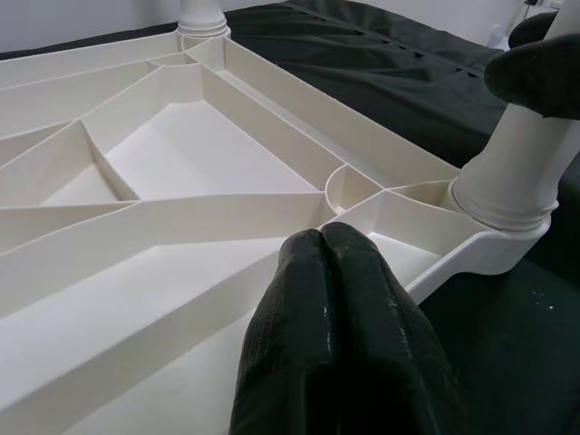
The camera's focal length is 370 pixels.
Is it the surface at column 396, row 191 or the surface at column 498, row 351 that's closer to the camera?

the surface at column 498, row 351

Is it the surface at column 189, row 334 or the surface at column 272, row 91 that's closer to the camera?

the surface at column 189, row 334

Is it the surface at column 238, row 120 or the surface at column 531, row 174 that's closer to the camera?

the surface at column 531, row 174

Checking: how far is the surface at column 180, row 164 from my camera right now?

about 26 centimeters

